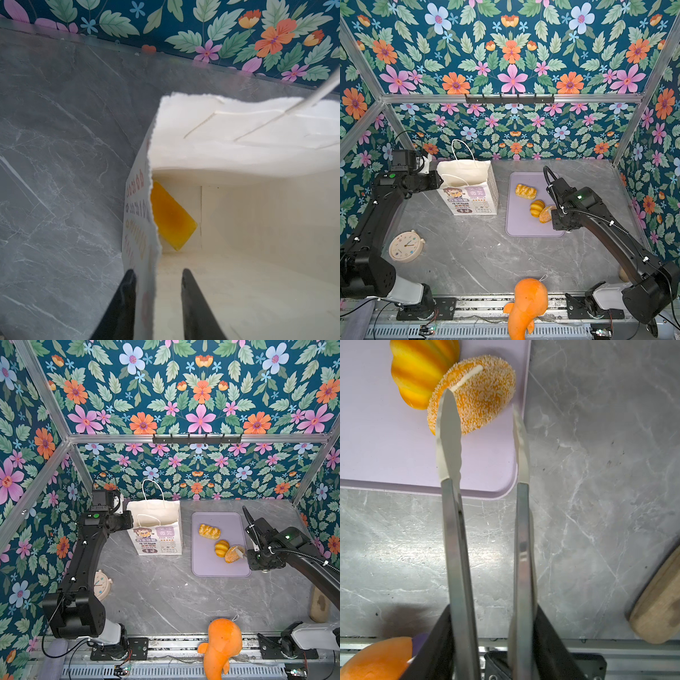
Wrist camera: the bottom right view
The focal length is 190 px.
**Give the lateral move that would center the gripper on the wooden block near (675, 590). I need it in m. A rough figure will do. Leave out the unit. Use signs: + is left.**
-0.26

**left or right to line up w/ the seeded roll near (478, 396)?**
left

**Looking through the gripper camera, what's the vertical distance between the gripper's aim line and the seeded roll near (478, 396) in m? A rough figure will do. Leave out the unit. Positive means up.**
+0.09

**How far must the end effector move forward until its tips are level with the seeded roll near (478, 396) in m? A rough figure will do. Leave out the unit.**
0.16

